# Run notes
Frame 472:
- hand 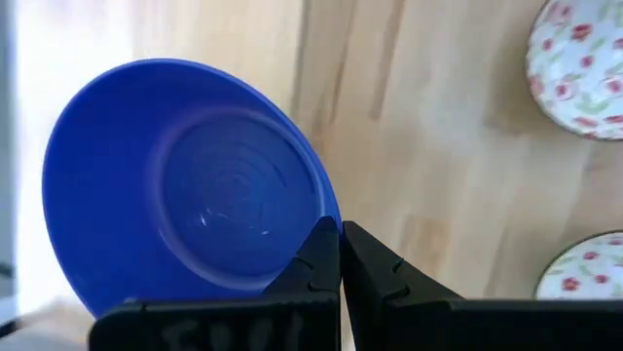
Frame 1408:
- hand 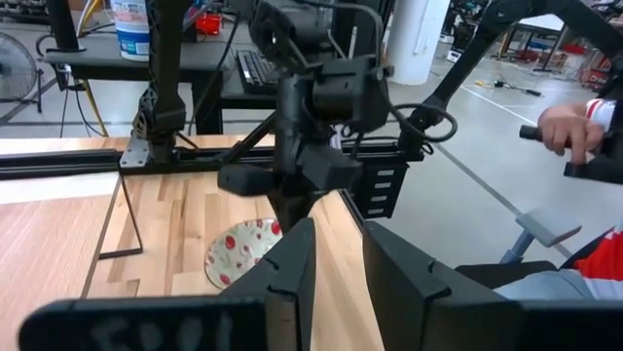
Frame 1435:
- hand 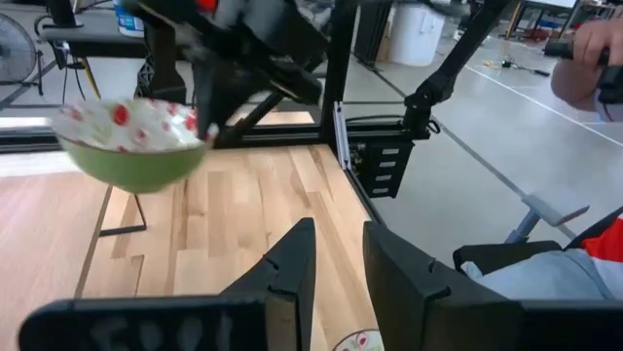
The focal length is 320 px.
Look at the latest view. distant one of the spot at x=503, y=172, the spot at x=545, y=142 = the spot at x=545, y=142
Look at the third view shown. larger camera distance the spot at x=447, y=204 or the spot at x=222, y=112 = the spot at x=447, y=204
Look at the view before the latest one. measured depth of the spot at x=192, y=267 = 47.5 centimeters
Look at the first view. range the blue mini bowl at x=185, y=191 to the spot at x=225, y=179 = 2.1 centimeters
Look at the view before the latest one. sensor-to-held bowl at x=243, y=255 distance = 49.4 centimeters
